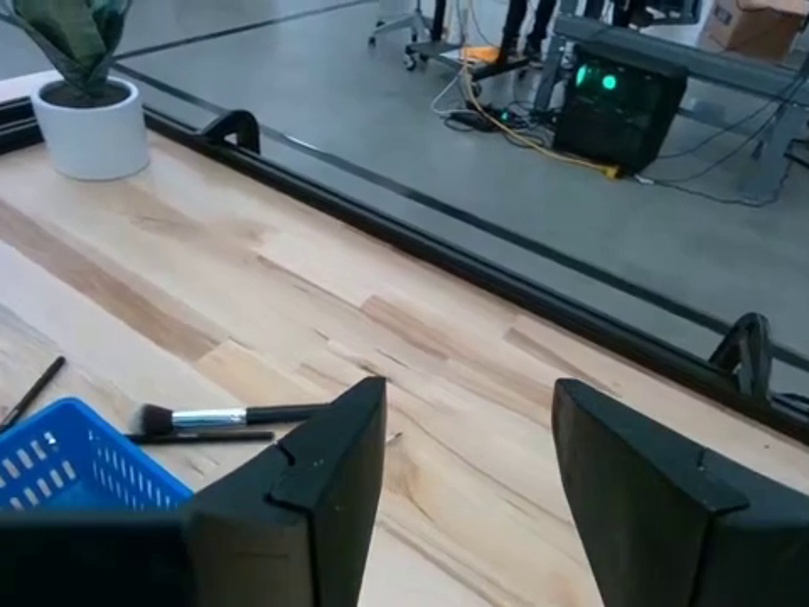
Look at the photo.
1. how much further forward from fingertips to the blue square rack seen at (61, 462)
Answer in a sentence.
To be level with the blue square rack seen at (61, 462), the gripper must still advance 161 mm.
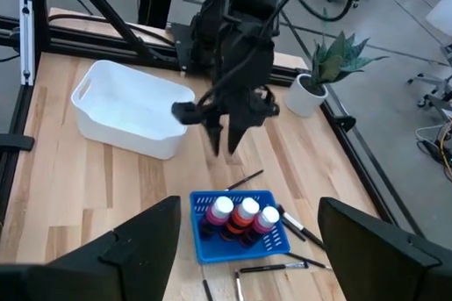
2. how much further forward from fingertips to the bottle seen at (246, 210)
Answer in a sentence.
To be level with the bottle seen at (246, 210), the gripper must still advance 274 mm.
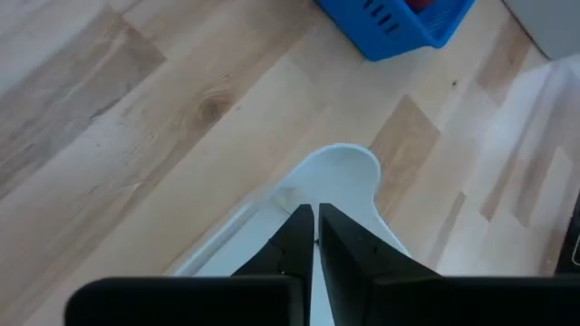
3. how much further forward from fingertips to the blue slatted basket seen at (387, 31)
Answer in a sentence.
To be level with the blue slatted basket seen at (387, 31), the gripper must still advance 106 mm.
